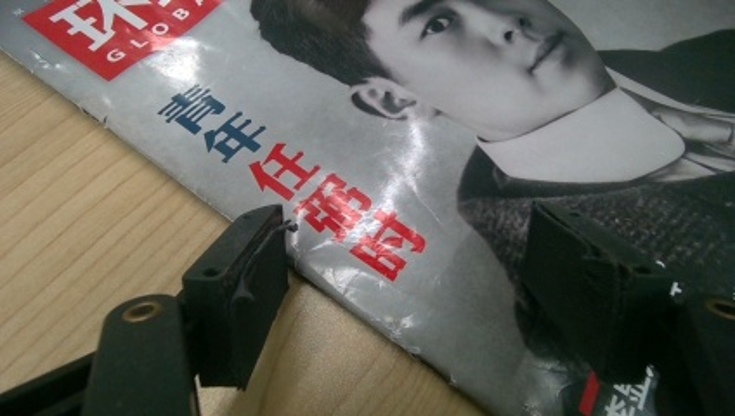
Between the point at (4, 234) and the point at (567, 78), which is at greater depth?
=> the point at (567, 78)
How far into the scene is the glossy magazine @ (416, 163), counting from the camera? Roughly is fine.
=> 120 mm
Let me know the depth of the point at (477, 51). Roughly is fine.
=> 144 mm
Distance, the point at (229, 84) to the glossy magazine @ (416, 163)? Roughly is fine.
=> 71 mm
Say which is nearer to the lens: the point at (437, 380) or the point at (229, 84).
=> the point at (437, 380)
How far back from the lens is the point at (238, 186)? Roughly is fine.
=> 113 mm
For this image, is the point at (208, 196) less than 60 mm away from the camera? True or false?
=> false
Compute the norm of the vector from the point at (4, 234) to the point at (567, 78). Roughly is fine.
=> 189 mm
